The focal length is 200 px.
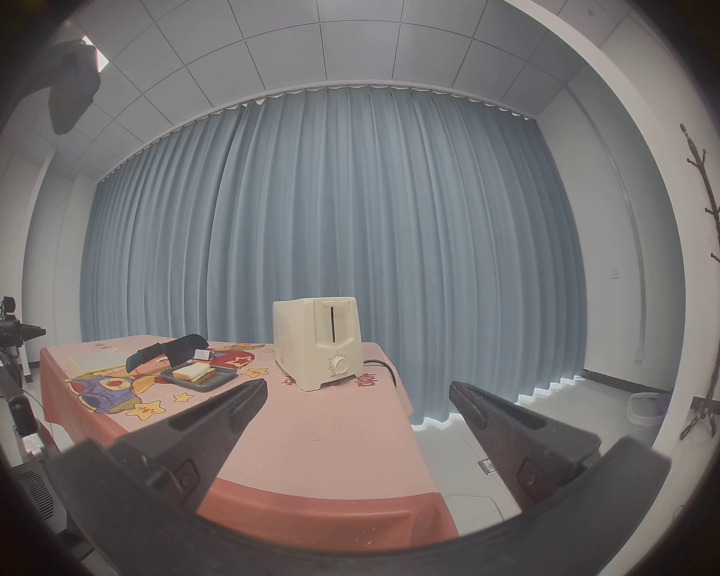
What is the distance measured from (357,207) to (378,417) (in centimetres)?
121.7

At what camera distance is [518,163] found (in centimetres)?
122.1

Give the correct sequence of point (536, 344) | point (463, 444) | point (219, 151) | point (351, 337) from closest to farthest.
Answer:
point (351, 337) → point (463, 444) → point (536, 344) → point (219, 151)

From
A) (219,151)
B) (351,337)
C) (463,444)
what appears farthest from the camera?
(219,151)

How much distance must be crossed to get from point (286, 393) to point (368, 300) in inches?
36.90

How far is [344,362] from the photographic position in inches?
13.09

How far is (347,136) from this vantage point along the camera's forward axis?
1.266 meters

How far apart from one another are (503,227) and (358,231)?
3.474 feet

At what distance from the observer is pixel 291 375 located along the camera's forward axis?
34.7cm

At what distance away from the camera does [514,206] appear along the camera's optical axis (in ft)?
3.916

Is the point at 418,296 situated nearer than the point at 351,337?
No

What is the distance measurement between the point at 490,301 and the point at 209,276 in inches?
76.07

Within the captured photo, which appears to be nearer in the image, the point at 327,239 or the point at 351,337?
the point at 351,337

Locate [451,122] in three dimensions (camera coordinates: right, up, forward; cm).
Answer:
(78.2, 142.7, 126.7)

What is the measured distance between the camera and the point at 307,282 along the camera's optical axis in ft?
3.913

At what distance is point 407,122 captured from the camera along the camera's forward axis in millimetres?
1268

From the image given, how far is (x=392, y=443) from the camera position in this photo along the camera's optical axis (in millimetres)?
176

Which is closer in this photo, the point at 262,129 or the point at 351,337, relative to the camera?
the point at 351,337

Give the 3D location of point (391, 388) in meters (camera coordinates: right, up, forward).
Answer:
(0.054, -0.171, 0.313)

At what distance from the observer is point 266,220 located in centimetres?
120.9

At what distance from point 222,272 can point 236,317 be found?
0.341 metres

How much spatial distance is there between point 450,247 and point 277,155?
1.451 meters

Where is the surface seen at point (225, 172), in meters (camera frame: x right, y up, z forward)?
(-1.061, 0.912, 1.207)
